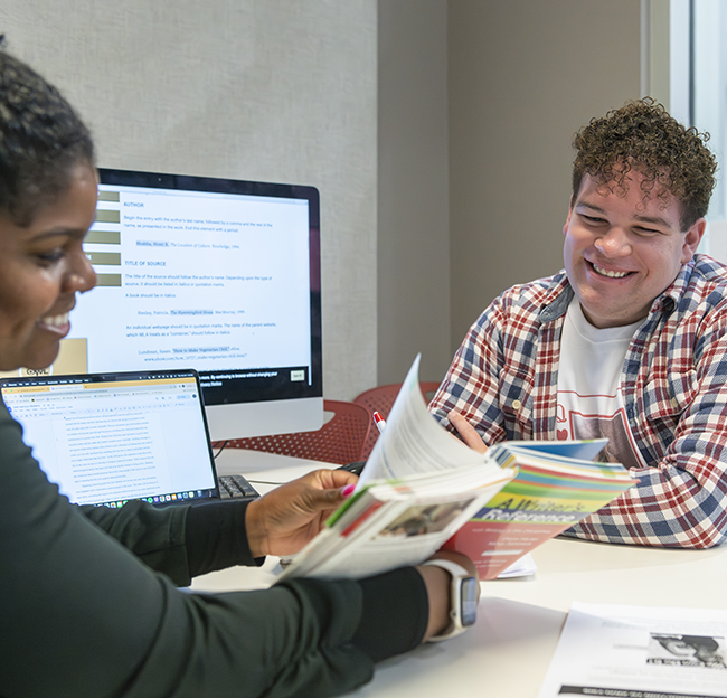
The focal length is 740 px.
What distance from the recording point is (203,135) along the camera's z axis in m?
2.56

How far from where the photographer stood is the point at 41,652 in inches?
21.2

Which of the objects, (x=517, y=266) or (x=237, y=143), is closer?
(x=237, y=143)

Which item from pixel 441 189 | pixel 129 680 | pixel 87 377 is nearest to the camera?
pixel 129 680

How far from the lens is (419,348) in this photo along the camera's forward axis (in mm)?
3420

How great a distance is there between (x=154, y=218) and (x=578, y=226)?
2.64 feet

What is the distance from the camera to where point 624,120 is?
1.39 metres

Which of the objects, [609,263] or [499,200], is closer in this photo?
[609,263]

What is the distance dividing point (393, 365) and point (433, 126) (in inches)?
44.0

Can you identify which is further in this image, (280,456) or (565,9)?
(565,9)

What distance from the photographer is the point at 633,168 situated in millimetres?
1323

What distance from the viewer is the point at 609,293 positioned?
54.7 inches

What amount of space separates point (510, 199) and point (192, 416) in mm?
2224

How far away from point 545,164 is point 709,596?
236cm

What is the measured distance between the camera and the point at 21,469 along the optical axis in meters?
0.56

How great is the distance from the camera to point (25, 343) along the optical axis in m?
0.62

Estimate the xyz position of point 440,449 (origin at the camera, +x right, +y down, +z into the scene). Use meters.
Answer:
(0.07, 0.09, 0.69)

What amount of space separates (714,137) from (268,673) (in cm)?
257

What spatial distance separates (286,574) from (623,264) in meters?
0.94

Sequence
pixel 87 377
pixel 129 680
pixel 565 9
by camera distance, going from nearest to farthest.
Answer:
pixel 129 680
pixel 87 377
pixel 565 9

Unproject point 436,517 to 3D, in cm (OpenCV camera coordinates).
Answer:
(6, 15, 64)

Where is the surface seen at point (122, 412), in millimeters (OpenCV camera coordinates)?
(-392, 103, 1205)

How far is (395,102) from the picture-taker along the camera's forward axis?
3285 mm
